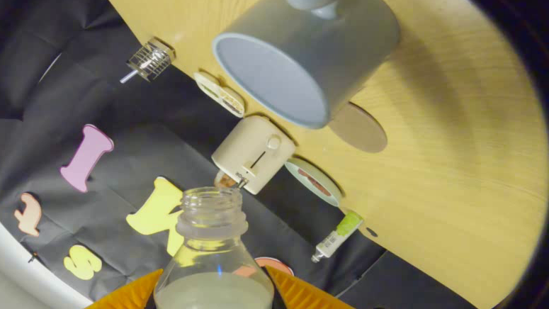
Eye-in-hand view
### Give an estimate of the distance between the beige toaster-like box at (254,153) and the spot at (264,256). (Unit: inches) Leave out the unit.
22.4

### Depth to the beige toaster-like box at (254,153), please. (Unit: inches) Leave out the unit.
19.0

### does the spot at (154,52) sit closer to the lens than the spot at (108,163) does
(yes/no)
Yes.

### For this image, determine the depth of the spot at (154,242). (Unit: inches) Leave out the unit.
28.8

